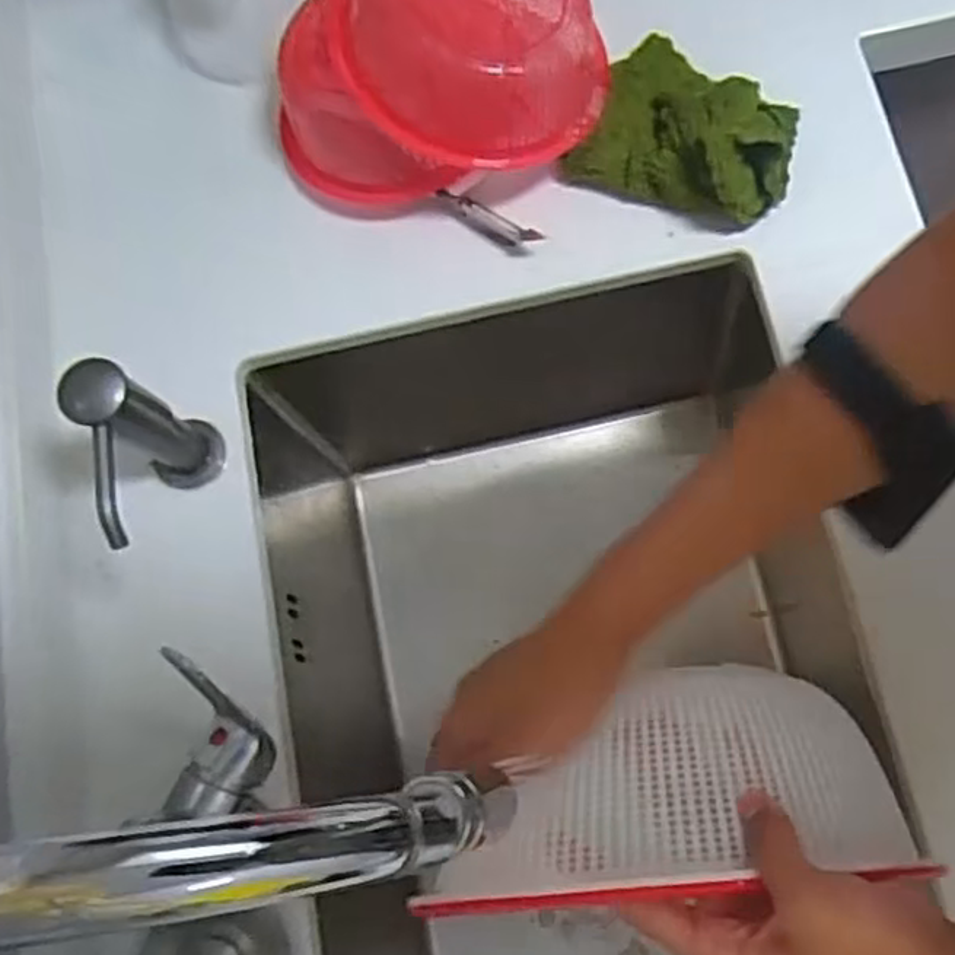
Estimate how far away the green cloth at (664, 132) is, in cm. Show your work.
Opposite edges: (605, 101), (787, 192)
Physical size ≈ 13.3 cm
Size in the image = √((787 − 605)² + (192 − 101)²) = 203 px
Focal length ≈ 920 px
Distance = focal length × physical size ÷ size in the image = 920 × 13.3 ÷ 203 = 60.3 cm
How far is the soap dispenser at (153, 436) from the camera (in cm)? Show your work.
Opposite edges: (83, 359), (186, 491)
Physical size ≈ 9.7 cm
Size in the image = √((186 − 83)² + (491 − 359)²) = 167 px
Distance = focal length × physical size ÷ size in the image = 920 × 9.7 ÷ 167 = 53.4 cm
